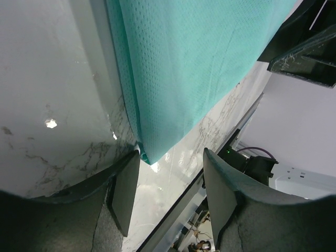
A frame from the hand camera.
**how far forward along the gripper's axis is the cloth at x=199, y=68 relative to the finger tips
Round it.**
0.03 metres.

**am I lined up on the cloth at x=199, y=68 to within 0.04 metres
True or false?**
False.

